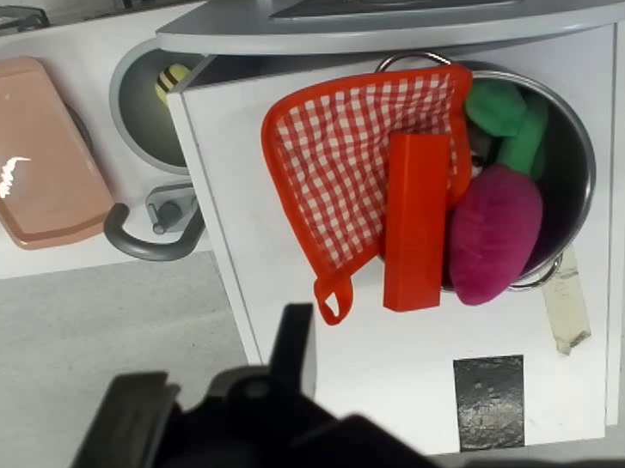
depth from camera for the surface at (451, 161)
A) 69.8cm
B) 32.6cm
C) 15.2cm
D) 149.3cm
B
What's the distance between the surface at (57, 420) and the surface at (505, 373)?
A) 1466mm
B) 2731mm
A
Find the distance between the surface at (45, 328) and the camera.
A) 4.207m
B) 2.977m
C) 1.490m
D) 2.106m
C
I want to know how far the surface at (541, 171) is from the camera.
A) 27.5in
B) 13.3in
B
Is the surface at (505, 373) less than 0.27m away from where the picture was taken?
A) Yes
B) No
B
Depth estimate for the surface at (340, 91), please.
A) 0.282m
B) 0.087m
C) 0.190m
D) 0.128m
A
